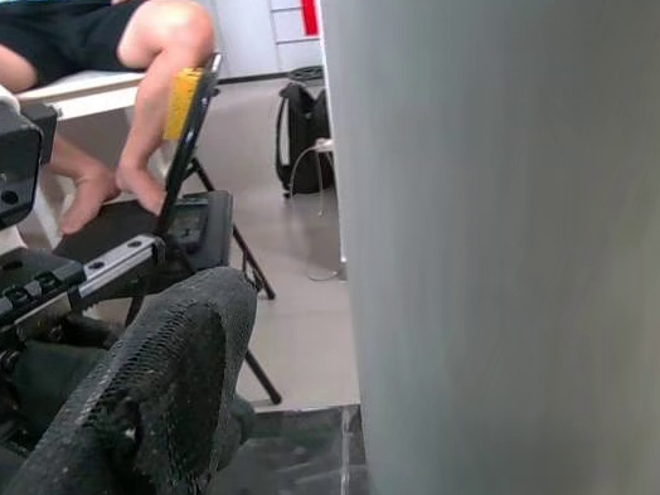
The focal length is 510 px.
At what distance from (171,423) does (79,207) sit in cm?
105.9

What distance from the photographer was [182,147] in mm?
864

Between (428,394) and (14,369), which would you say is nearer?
(428,394)

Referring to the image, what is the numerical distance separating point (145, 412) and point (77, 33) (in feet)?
3.70

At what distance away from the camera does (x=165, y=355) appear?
0.07 meters

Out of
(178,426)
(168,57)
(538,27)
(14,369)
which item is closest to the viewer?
(538,27)

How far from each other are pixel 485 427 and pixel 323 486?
0.634ft

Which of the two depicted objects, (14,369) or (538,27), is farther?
(14,369)

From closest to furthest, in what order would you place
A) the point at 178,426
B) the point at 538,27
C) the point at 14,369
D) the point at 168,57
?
1. the point at 538,27
2. the point at 178,426
3. the point at 14,369
4. the point at 168,57

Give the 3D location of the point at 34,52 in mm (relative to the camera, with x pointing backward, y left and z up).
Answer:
(-953, 552, 366)

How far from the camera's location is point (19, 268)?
0.17 metres

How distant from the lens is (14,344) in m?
0.15

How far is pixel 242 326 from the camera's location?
8.8 centimetres

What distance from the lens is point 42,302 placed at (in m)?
0.16

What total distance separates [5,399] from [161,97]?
868 millimetres

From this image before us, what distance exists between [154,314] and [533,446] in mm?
50

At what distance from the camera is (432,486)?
0.07 meters

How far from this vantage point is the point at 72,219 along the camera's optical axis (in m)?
1.01

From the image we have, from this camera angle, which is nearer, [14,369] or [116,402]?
[116,402]

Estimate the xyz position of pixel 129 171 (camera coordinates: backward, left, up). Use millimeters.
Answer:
(-1009, 395, 149)

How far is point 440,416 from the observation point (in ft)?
0.20

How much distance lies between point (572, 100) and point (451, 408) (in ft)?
0.12

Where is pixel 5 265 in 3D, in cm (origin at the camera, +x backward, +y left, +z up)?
(-17.0, 10.6, -0.6)
